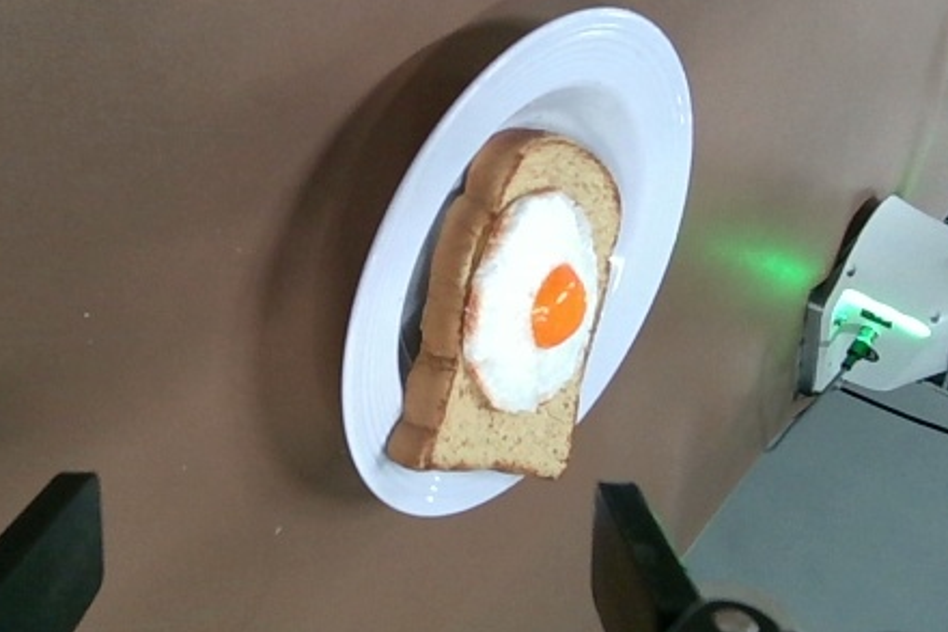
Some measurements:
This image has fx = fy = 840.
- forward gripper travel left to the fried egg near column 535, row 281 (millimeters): 158
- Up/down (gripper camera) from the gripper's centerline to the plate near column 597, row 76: up
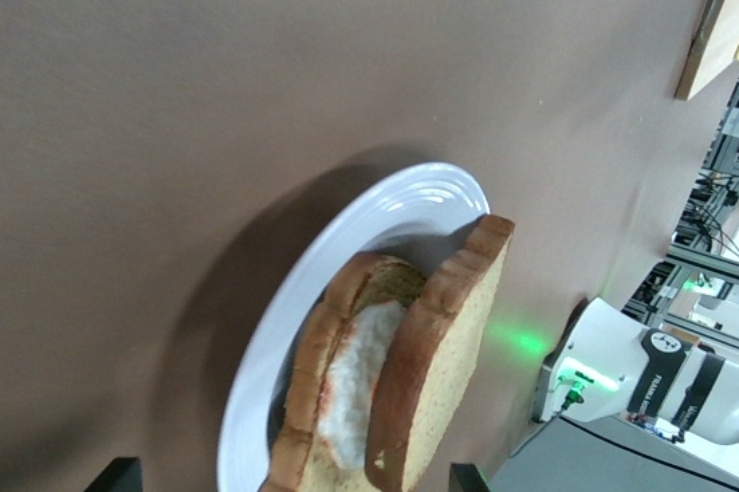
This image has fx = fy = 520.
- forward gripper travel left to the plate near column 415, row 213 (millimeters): 93
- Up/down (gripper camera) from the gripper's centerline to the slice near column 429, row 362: up
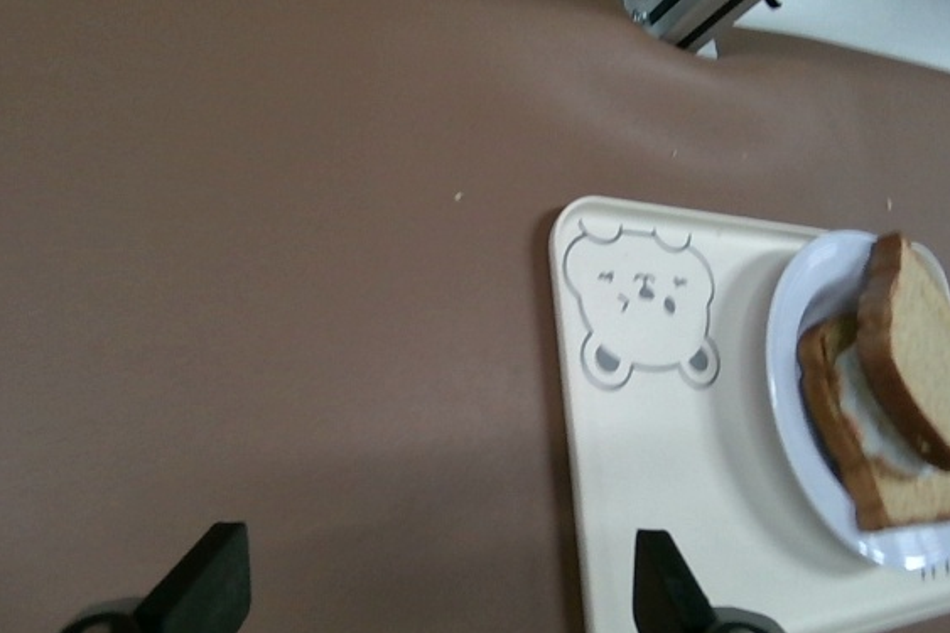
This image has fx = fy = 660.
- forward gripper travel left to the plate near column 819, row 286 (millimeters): 282
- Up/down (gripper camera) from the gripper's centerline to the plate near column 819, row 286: up
